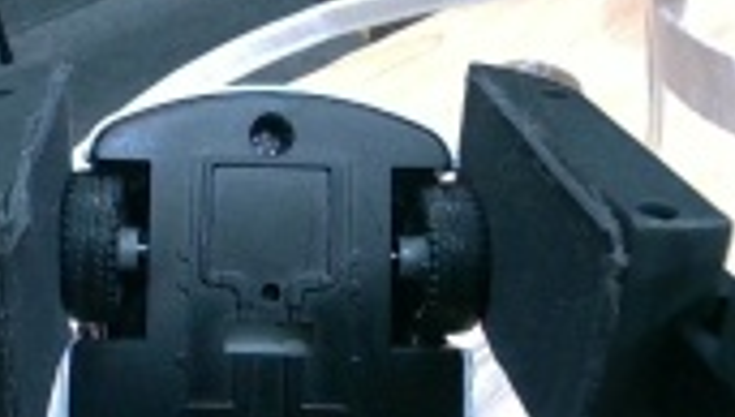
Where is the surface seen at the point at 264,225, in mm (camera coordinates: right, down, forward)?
(-11, 2, 100)

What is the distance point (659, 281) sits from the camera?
3.19 inches

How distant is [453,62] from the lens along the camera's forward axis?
525 millimetres

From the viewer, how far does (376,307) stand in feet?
0.327

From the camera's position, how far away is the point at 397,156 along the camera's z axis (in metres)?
0.105

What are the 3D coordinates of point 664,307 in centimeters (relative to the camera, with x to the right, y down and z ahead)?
(2.4, 0.8, 8.2)

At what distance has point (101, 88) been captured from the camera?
1433mm

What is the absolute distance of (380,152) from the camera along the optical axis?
10.5 centimetres

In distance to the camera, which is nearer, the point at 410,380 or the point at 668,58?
the point at 410,380

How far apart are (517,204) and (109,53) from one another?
148.9 cm

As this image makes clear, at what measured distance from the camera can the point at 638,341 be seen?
0.083 meters

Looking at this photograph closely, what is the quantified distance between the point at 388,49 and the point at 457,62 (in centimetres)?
3.8

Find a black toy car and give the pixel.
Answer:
(260, 350)

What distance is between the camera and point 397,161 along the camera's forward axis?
10.5cm

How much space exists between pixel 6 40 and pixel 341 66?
1.150 metres

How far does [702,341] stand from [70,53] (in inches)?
59.93
